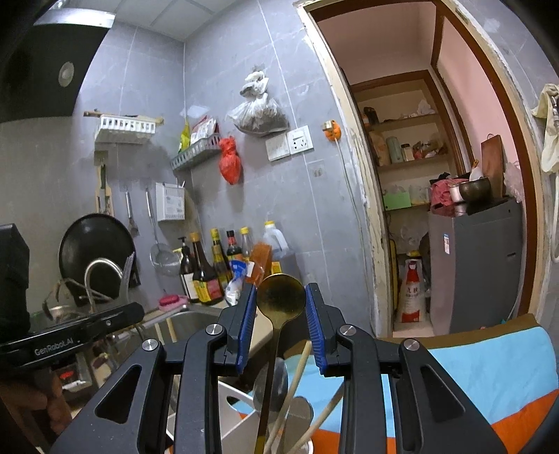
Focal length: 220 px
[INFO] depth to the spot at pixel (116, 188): 648 mm
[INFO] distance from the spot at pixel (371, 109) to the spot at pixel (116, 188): 2011 mm
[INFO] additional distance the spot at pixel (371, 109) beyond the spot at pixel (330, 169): 943 mm
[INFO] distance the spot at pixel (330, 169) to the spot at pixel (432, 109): 1651 mm
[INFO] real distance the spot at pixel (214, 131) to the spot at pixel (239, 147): 151 mm
